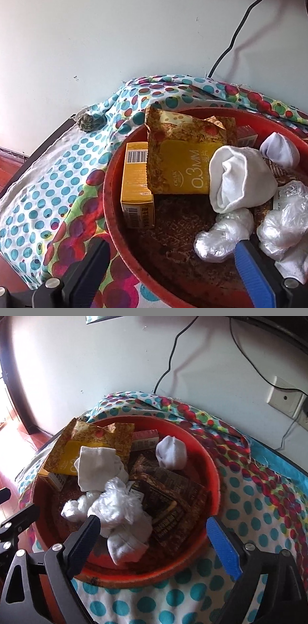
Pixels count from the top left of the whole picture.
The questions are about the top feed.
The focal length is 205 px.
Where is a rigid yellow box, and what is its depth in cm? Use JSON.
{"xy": [136, 184], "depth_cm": 19.3}
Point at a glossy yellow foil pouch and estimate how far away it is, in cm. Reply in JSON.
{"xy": [181, 161], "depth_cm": 21.2}
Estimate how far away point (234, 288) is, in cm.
17.9
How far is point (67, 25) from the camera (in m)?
0.404
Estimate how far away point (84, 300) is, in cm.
7.2
